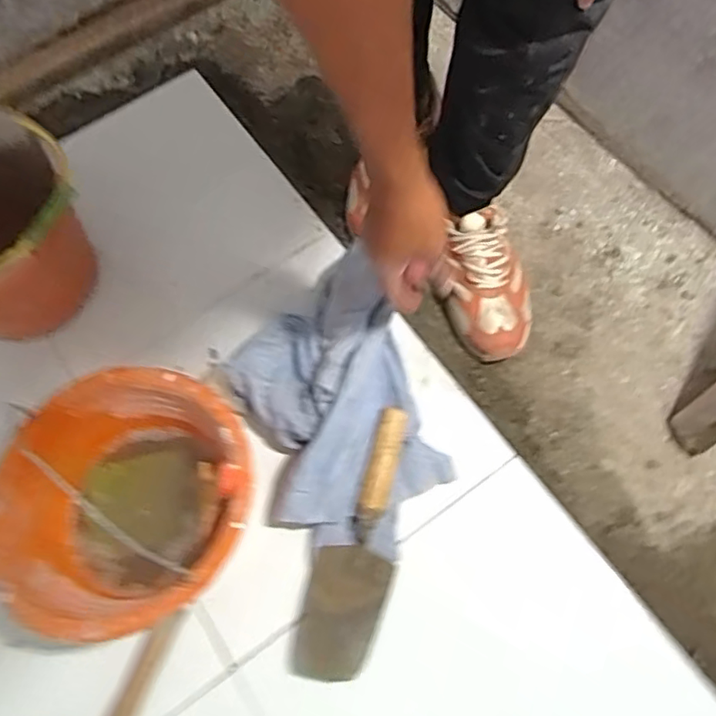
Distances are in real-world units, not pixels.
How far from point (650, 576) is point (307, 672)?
0.402 m

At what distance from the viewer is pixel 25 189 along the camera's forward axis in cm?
83.7

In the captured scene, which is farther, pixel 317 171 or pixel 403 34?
pixel 317 171

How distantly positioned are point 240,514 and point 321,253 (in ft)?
1.350

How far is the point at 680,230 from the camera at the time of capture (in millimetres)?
885

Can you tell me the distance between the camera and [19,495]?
0.614 meters

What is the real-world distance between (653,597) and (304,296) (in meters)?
0.561

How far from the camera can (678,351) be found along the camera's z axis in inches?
31.75

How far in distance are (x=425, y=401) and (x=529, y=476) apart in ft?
0.511

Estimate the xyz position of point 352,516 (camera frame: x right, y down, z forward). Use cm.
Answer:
(-0.6, 18.1, 69.5)

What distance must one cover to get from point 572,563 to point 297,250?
1.786 feet

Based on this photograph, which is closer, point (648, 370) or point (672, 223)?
point (648, 370)

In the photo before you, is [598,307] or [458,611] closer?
[458,611]

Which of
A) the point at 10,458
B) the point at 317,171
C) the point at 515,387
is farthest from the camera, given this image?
the point at 317,171

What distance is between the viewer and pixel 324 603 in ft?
2.210

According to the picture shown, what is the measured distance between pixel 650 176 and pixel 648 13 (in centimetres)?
23.6

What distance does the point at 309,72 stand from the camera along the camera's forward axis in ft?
3.509

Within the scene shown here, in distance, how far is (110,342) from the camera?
0.848m

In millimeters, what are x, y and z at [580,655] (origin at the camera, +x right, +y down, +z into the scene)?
(252, 336, 686)

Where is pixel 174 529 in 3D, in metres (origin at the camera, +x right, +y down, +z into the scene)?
(-0.198, 0.184, 0.657)

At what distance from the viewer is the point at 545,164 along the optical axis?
946 mm

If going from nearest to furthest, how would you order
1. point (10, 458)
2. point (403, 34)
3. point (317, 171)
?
point (403, 34), point (10, 458), point (317, 171)

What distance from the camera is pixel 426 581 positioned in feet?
2.455
